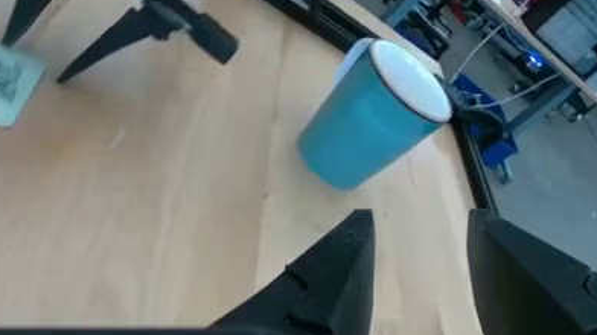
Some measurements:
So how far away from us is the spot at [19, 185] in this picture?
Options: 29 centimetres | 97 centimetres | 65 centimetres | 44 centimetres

29 centimetres

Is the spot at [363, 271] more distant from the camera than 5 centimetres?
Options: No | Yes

Yes

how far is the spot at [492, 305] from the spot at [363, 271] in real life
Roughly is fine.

3 centimetres

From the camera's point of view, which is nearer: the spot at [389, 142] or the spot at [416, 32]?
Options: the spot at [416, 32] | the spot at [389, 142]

the spot at [389, 142]

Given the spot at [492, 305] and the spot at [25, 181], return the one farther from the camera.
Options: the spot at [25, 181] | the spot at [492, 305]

the spot at [25, 181]

